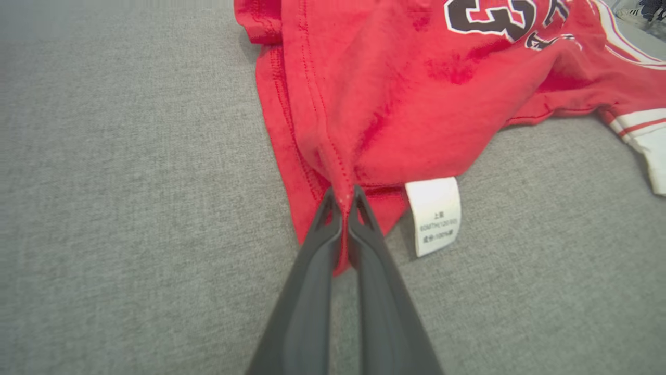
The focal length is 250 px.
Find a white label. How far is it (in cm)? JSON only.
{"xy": [433, 194], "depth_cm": 11.6}
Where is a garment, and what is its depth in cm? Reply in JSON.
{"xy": [396, 78], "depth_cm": 15.6}
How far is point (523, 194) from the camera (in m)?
0.135
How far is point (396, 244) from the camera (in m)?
0.115
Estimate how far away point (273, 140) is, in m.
0.134
